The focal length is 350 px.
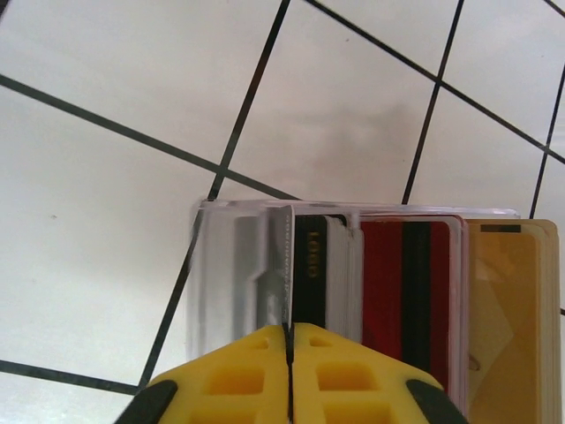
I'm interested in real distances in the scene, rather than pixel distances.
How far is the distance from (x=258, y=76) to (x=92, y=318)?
12.9 centimetres

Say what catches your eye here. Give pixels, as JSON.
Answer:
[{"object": "red card", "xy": [415, 291]}, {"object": "grey card", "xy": [284, 265]}, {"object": "tan card", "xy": [512, 318]}, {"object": "clear plastic box", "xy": [221, 274]}, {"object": "dark card", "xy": [309, 274]}]

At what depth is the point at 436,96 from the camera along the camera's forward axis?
0.668ft

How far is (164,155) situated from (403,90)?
0.442ft

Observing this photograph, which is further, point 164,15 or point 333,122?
point 333,122

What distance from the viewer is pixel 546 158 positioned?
0.773ft

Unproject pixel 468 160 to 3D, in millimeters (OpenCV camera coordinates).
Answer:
(113, -34, 211)

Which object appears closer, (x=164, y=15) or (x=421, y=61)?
(x=164, y=15)

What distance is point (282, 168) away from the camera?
0.169 metres

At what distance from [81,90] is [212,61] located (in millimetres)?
56

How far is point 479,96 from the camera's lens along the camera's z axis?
0.216m

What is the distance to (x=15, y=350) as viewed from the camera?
13.0 centimetres

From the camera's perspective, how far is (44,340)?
0.133 meters

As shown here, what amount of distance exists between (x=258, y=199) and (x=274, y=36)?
3.16 inches

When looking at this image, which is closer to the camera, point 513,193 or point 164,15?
point 164,15

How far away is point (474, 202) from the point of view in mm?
212

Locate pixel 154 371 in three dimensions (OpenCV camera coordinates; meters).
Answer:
(-0.054, 0.066, 0.147)

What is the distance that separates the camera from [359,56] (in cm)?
18.6
